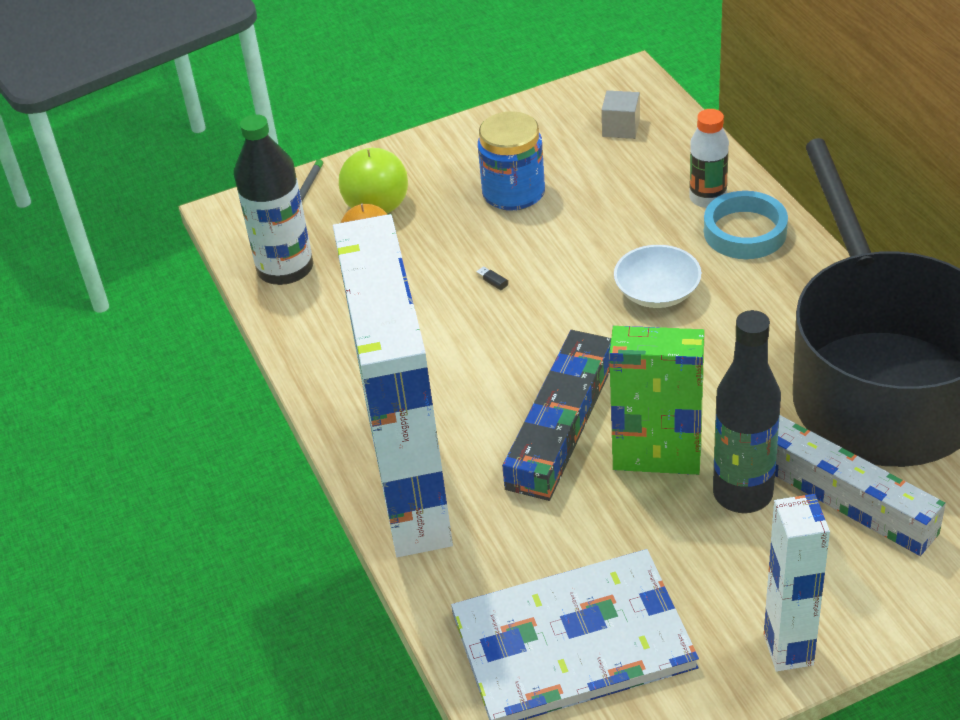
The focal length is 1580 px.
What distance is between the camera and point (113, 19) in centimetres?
266.2

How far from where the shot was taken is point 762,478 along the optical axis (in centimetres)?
152.7

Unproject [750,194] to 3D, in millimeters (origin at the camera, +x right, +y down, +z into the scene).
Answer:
(320, -196, 1872)

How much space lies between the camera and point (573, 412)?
5.317 feet

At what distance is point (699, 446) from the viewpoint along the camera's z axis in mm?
1568

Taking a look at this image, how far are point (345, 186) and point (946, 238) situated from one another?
0.71m

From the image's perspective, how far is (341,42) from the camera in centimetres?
339.6

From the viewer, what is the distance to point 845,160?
79.12 inches

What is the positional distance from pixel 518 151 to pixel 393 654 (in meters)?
0.79

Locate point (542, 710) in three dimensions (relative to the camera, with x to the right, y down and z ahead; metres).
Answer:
(0.056, 0.313, 1.411)

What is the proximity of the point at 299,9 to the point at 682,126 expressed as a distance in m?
1.70

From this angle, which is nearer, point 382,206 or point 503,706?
point 503,706

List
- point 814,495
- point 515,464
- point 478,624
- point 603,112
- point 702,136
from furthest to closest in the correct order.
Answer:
point 603,112 → point 702,136 → point 515,464 → point 478,624 → point 814,495

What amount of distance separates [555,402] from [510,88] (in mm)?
1701

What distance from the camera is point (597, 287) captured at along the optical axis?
1.81 meters

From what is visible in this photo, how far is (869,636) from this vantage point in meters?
1.45

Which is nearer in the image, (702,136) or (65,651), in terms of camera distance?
(702,136)
